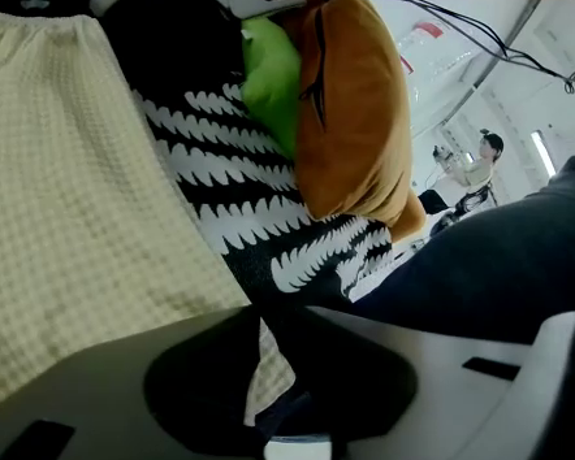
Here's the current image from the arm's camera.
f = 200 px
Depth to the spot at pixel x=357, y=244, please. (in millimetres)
379mm
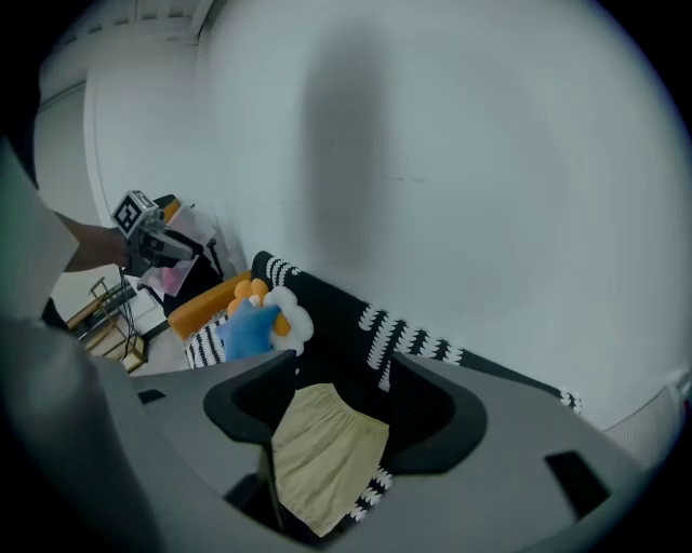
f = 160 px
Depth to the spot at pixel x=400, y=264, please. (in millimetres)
403mm
